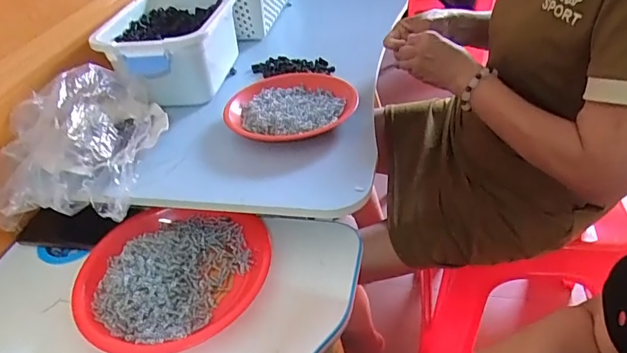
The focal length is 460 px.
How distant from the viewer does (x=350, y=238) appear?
1.940 ft

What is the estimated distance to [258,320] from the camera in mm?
502

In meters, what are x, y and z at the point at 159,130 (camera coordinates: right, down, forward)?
(-0.227, -0.067, 0.680)

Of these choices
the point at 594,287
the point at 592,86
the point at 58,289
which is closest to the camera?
the point at 592,86

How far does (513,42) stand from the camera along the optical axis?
0.695 meters

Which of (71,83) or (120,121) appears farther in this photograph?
(120,121)

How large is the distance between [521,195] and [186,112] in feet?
1.846

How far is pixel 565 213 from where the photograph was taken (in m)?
0.700

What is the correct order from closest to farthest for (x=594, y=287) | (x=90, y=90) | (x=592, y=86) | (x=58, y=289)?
(x=592, y=86)
(x=58, y=289)
(x=90, y=90)
(x=594, y=287)

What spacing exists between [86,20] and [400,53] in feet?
2.293

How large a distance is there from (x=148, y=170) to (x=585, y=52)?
597mm

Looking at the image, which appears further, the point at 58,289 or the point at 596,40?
the point at 58,289

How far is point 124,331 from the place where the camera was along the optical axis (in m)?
0.503

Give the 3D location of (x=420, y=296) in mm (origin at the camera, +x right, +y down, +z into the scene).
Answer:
(282, 317, 1194)

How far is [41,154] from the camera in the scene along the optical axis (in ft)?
2.086

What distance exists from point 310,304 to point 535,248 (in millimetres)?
418

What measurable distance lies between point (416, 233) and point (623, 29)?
387 mm

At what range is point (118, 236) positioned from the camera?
60.5 cm

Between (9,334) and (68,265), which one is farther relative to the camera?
(68,265)

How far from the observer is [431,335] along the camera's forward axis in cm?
101.0

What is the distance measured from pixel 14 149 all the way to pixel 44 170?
0.145 ft

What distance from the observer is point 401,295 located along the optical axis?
118.6cm

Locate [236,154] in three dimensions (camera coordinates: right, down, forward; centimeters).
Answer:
(-10.8, -3.1, 64.7)
